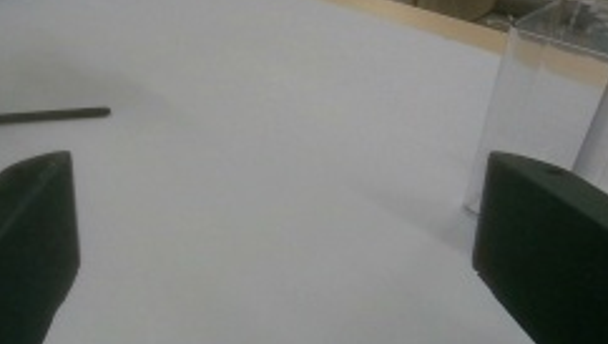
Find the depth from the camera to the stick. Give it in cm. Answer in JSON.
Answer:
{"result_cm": 34.4}
